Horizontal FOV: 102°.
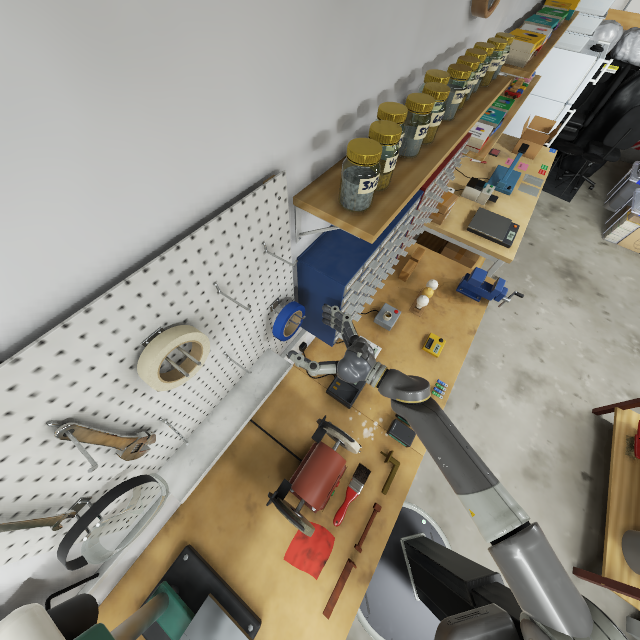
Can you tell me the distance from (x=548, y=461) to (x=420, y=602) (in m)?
1.35

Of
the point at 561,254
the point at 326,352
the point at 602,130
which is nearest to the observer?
the point at 326,352

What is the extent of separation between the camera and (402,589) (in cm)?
130.8

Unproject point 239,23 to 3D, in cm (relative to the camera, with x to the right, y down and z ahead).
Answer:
(-9.2, -33.9, 29.8)

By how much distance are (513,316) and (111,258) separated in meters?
3.07

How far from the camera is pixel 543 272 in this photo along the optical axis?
2852 mm

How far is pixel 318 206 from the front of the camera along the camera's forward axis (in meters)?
0.54

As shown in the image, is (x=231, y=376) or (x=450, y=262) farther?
(x=450, y=262)

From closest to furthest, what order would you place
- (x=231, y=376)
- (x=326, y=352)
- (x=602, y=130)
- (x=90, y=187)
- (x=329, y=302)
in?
(x=90, y=187) → (x=231, y=376) → (x=329, y=302) → (x=326, y=352) → (x=602, y=130)

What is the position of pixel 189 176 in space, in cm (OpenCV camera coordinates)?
(-17.1, -18.8, 34.2)

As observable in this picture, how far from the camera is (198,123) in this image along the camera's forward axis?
317mm

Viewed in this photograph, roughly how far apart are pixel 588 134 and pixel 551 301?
9.492 feet

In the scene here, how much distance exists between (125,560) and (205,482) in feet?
0.91

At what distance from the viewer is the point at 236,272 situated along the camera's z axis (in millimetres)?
489

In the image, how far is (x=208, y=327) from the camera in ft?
1.66

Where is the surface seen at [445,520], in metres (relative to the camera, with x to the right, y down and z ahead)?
(0.807, 1.290, 1.674)

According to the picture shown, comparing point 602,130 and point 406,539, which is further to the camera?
point 602,130

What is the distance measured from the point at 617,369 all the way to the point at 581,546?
5.018ft

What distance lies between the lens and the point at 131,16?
0.23 metres

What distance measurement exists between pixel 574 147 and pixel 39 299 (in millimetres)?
5377

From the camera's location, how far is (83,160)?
0.25 metres

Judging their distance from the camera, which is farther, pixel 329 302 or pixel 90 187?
pixel 329 302

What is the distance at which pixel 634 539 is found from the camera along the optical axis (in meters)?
1.45
